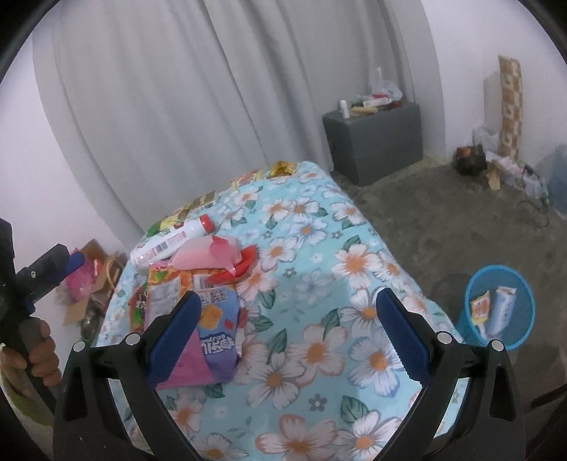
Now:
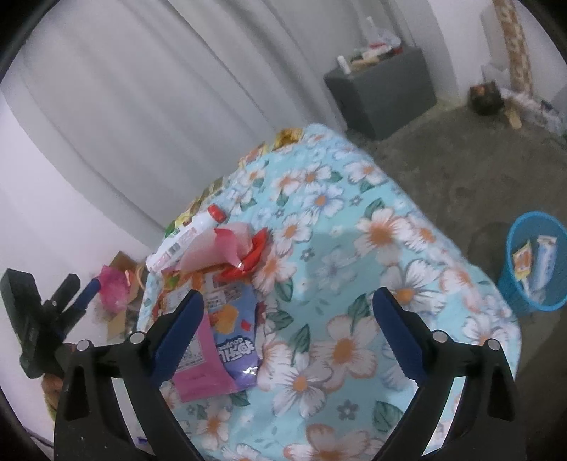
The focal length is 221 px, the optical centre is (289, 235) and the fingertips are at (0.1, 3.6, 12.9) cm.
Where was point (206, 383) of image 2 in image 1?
[184, 374]
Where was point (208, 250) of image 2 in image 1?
[202, 253]
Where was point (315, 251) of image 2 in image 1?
[297, 270]
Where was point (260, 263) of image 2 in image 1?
[246, 274]
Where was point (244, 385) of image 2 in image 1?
[221, 377]
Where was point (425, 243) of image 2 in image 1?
[390, 275]
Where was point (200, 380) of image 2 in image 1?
[178, 370]
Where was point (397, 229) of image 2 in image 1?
[369, 262]
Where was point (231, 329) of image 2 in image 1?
[215, 326]
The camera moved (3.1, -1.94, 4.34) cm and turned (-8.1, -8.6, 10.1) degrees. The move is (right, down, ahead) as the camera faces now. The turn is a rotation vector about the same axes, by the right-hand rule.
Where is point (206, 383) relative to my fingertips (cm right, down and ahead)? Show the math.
Match in image 1: (184, 374)
Lens distortion: large, but it mostly cancels out here
With the camera's turn undone = (184, 374) rotated by (8.1, 8.6, -10.1) degrees = (248, 340)
Shift in y = 340 - 383 = -43 px
Pixels from centre = 340 - 235 = 105 px
Depth = (focal length × move down - pixels from centre × move ahead) / shift = (221 × (-1.94) - 105 × 4.34) / (-43) = (-428.74 - 455.7) / (-43) = -884.44 / (-43) = 20.6 cm
Right of the camera ≈ -9.9 cm
Down from the camera ≈ 17.7 cm
Offset = (right, down, depth) - fingertips = (-9.9, 17.7, 20.6) - (0.1, 3.6, 12.9) = (-10.0, 14.1, 7.7) cm
If I closed now, would that point be between the fingertips? no
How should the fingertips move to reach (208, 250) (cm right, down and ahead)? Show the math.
Match in image 1: (202, 253)
Lens distortion: small
With the camera's turn undone = (202, 253) rotated by (8.1, 8.6, -10.1) degrees = (240, 233)
Shift in x = 240 - 208 = 32 px
Pixels from centre = 240 - 289 = -49 px
Depth = (focal length × move right - pixels from centre × move ahead) / shift = (221 × 3.1 - (-49) × 4.34) / 32 = (685.1 - (-212.66)) / 32 = 897.76 / 32 = 28.1 cm
Right of the camera ≈ -10.8 cm
Down from the camera ≈ 2.0 cm
Offset = (right, down, depth) - fingertips = (-10.8, 2.0, 28.1) - (0.1, 3.6, 12.9) = (-10.9, -1.6, 15.2) cm
If I closed now, would that point be between the fingertips? no
